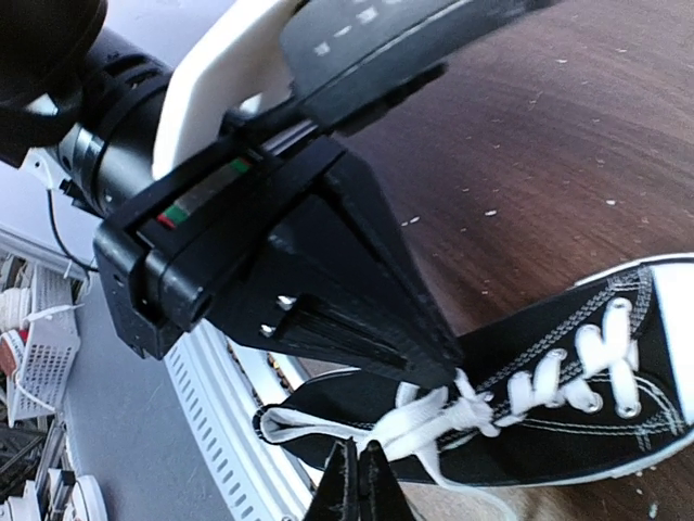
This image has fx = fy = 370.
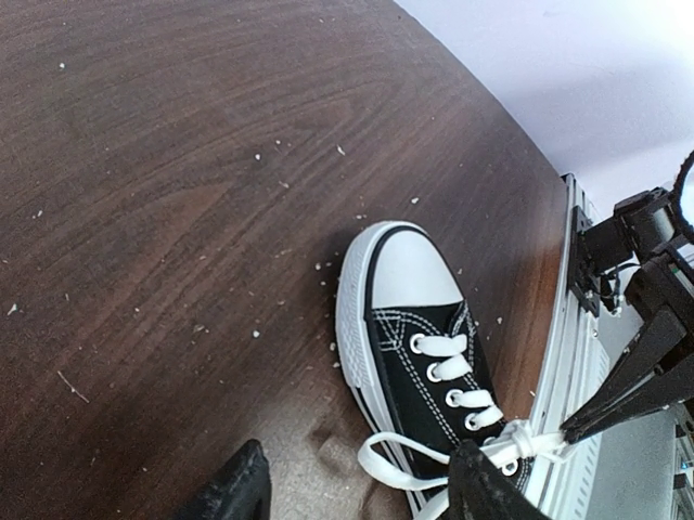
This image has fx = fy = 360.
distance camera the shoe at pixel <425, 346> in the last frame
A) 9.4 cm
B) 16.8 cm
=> B
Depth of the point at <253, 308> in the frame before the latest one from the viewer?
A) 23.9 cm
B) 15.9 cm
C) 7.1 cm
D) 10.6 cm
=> D
